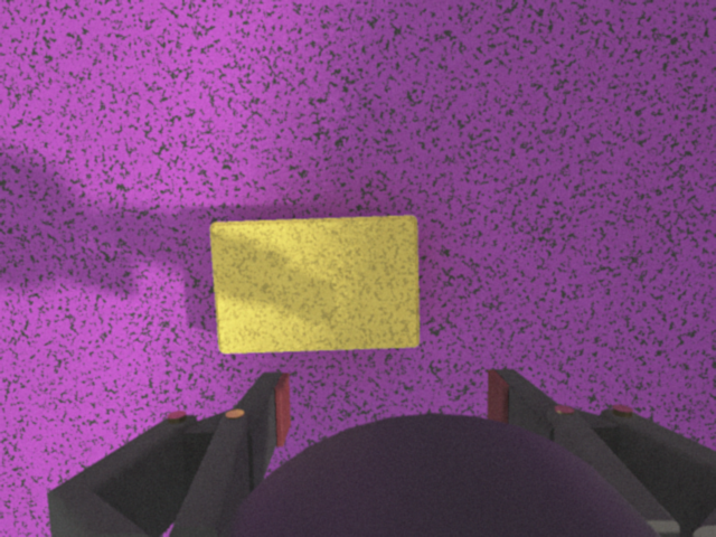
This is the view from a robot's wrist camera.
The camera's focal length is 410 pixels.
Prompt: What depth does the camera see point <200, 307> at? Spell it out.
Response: Twenty-four centimetres

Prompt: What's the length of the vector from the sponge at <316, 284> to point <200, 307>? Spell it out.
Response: Eight centimetres

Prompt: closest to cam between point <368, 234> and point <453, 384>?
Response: Point <368, 234>

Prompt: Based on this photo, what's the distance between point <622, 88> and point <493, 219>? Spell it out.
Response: Ten centimetres

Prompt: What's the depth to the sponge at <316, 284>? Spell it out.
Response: Twenty-one centimetres

